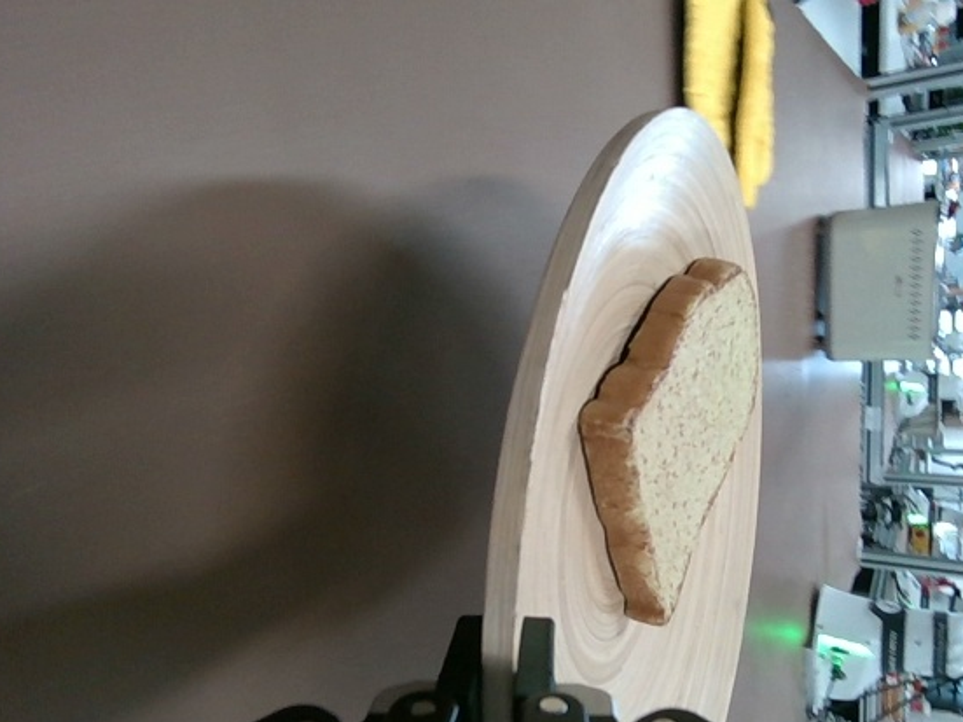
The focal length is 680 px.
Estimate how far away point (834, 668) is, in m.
1.180
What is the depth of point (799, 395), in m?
1.019
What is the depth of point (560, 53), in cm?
38.2
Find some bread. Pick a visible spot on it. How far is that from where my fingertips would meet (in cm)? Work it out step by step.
Where the fingertips would meet: pixel (503, 683), depth ≈ 16.4 cm
Bread: pixel (691, 420), depth ≈ 27.2 cm
Ahead = object depth - fingertip depth = 27.2 - 16.4 = 10.8 cm
Right of the fingertips ≈ 6.9 cm
Down from the fingertips ≈ -6.5 cm
Distance = sqrt(ahead^2 + right^2 + down^2) = sqrt(10.8^2 + 6.9^2 + (-6.5)^2) = 14.4 cm
